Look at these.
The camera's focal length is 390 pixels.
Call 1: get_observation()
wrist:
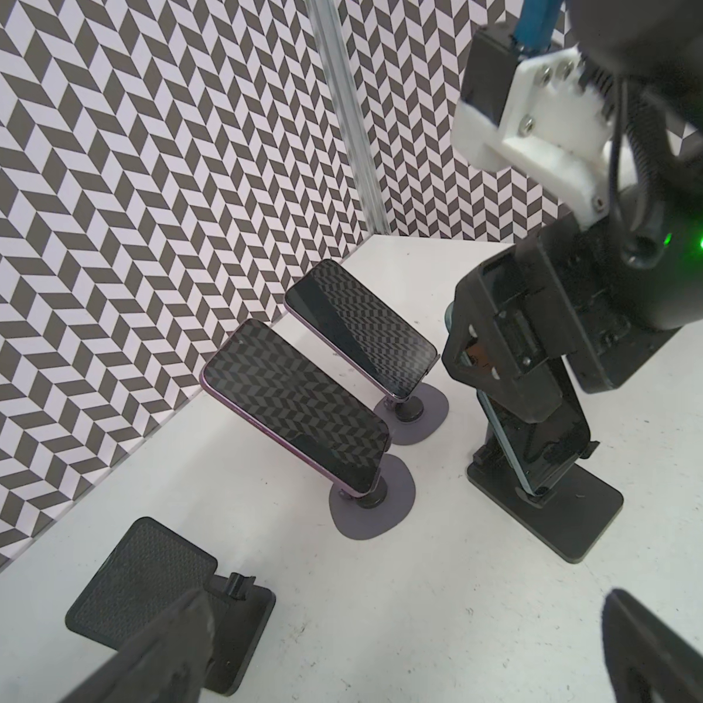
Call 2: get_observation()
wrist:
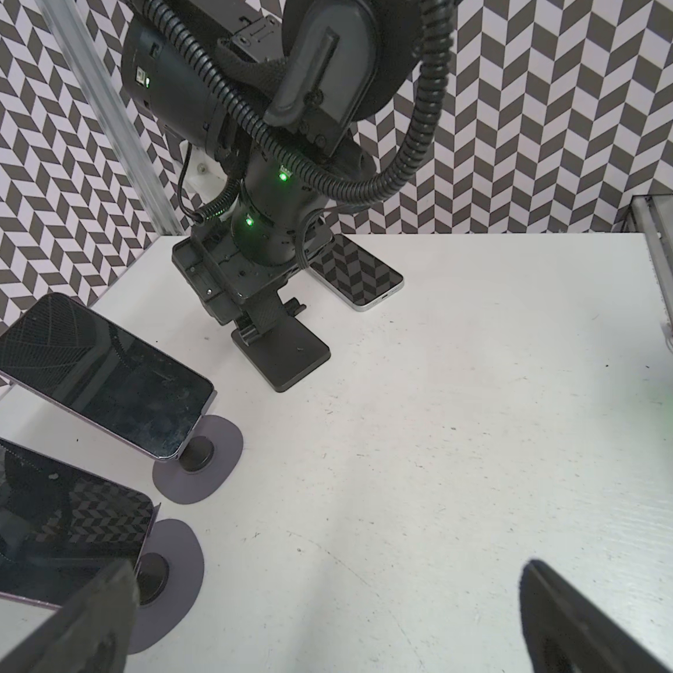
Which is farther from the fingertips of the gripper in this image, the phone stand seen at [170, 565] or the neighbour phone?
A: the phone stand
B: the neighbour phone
B
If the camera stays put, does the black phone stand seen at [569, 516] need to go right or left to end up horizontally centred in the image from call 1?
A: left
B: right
A
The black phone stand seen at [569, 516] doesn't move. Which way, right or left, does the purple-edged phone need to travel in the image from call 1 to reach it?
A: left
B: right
B
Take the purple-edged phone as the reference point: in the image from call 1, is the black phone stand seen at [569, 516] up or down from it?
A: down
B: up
A
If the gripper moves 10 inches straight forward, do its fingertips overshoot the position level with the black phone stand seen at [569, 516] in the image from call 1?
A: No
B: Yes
B
